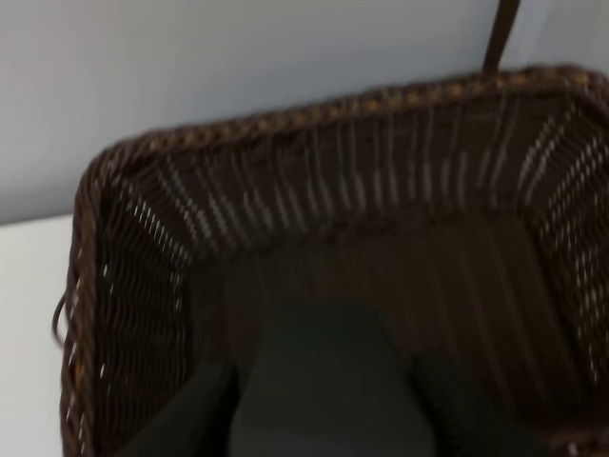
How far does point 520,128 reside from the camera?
0.32 m

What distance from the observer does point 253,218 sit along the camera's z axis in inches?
14.20

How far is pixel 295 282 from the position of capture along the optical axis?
1.162 feet

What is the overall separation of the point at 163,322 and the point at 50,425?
0.271ft

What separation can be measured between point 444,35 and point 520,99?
0.195 feet

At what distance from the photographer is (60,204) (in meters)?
0.41

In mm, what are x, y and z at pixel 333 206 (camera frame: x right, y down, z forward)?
(15, -16, 359)

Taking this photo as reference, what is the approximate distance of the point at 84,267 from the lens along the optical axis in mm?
301

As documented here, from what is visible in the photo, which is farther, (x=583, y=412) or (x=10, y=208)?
(x=10, y=208)

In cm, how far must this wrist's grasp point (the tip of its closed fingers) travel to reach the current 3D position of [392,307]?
22.5

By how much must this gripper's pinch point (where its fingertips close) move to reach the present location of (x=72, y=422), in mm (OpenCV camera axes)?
(-110, 56, 139)

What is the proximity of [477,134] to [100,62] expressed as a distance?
0.21 meters

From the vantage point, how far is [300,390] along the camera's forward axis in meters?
0.10

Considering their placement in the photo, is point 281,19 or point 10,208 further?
point 10,208

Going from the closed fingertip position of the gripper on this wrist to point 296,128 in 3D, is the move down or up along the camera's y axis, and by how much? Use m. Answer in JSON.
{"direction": "up", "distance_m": 0.086}

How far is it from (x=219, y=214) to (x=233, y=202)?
14mm

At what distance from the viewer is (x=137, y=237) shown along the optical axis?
33.6cm

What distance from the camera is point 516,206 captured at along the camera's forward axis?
0.36 meters

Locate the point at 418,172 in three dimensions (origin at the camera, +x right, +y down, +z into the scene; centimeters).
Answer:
(6.5, -3.5, 34.6)

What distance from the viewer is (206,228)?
0.36 meters

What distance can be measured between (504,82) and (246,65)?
14.1 cm

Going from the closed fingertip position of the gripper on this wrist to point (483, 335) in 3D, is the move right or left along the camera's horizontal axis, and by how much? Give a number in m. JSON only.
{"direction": "right", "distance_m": 0.097}

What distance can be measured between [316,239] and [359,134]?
7.7cm

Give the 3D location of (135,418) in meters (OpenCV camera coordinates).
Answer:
(-0.088, 0.094, 0.293)
